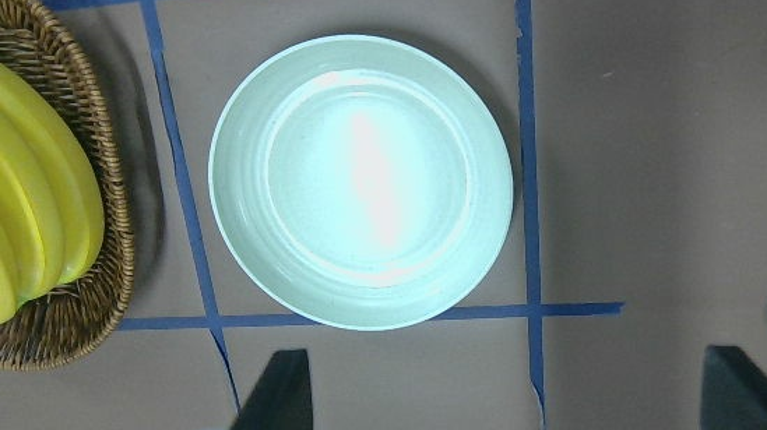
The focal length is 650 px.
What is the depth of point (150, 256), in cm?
47.3
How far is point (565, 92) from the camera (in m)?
0.414
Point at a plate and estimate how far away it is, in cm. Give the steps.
Position in the image: (361, 172)
Opposite edges: (251, 73), (469, 290)
Apparent size = √((469 − 251)² + (290 − 73)²) = 308 px
True size ≈ 19.5 cm
Distance from the camera = focal length × true size ÷ apparent size = 650 × 19.5 ÷ 308 = 41.2 cm
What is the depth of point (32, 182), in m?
0.385
